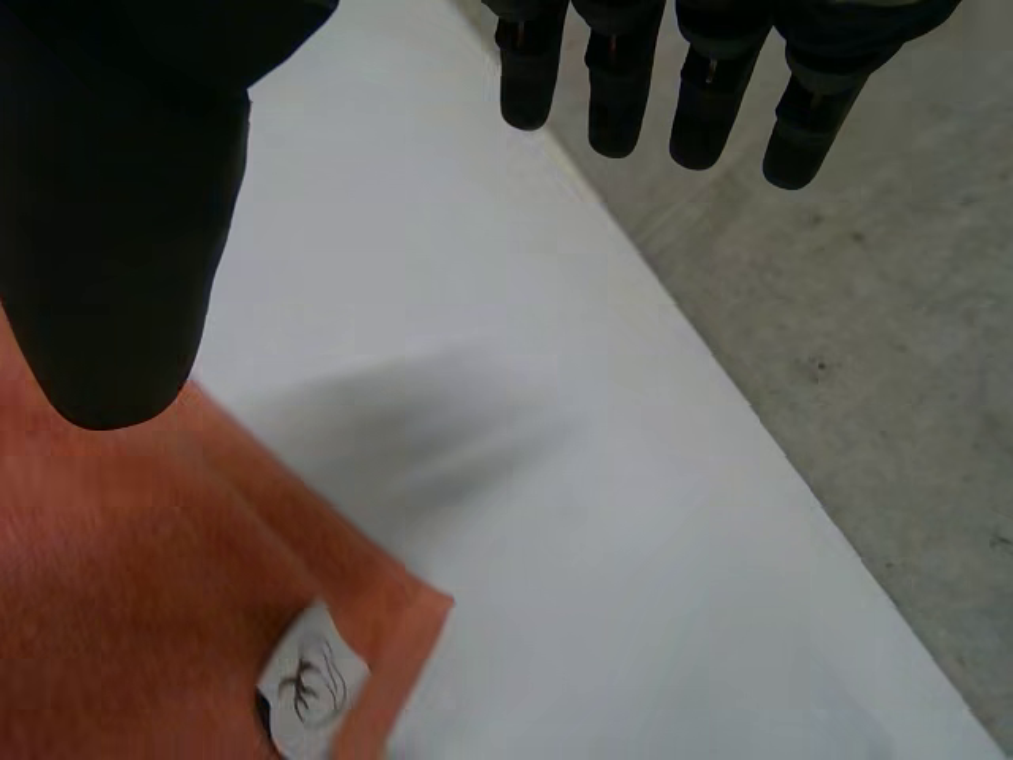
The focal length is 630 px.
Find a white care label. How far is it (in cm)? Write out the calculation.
Pixel: (314, 676)
Edge pixels: (270, 663), (352, 704)
Span in the image = sqrt((352 - 270)^2 + (704 - 663)^2) = 92 px
Real span ≈ 3.4 cm
Depth = focal length * real span / span in the image = 630 * 3.4 / 92 = 23.3 cm
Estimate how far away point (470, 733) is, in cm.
24.8
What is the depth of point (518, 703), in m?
0.27
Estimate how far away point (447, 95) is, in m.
0.58
